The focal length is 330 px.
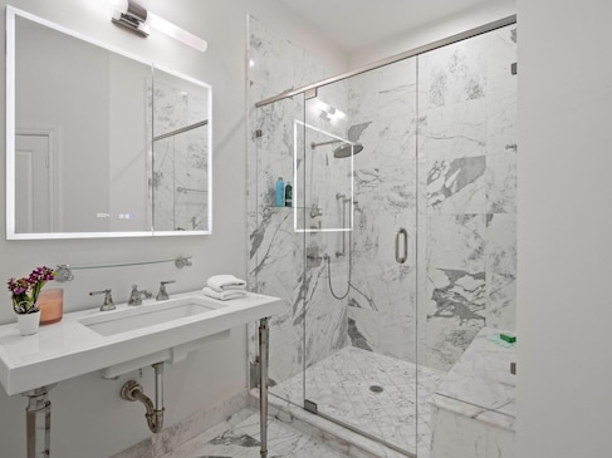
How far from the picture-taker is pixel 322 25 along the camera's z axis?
2.77m

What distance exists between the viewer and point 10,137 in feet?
4.27

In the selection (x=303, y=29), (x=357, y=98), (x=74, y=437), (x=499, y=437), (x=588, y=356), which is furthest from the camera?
(x=303, y=29)

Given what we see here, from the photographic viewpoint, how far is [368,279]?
2219 millimetres

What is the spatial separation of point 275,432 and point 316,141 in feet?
5.97

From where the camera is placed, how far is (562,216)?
2.89 ft

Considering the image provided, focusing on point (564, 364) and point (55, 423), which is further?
point (55, 423)

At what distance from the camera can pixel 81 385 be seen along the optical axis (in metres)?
1.50

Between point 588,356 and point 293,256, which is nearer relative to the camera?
point 588,356

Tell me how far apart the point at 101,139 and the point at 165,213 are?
453 millimetres

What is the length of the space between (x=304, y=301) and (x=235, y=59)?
1.68 meters

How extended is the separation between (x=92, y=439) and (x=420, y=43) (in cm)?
342

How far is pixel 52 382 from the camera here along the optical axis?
972 millimetres

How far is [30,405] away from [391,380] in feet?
6.43

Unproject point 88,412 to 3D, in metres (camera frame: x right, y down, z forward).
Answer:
(-0.98, 0.83, 1.52)

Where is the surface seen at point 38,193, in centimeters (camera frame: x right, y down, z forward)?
(-109, -14, 137)

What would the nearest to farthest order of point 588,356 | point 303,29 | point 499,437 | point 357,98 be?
point 588,356
point 499,437
point 357,98
point 303,29

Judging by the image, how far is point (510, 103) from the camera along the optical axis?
84.9 inches

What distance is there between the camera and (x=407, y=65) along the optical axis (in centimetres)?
183

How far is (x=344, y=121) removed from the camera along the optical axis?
207cm

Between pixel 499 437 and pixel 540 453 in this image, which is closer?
pixel 540 453

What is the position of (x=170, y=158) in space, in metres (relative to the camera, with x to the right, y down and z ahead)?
(-0.74, -0.39, 1.82)

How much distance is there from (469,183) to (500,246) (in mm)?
481
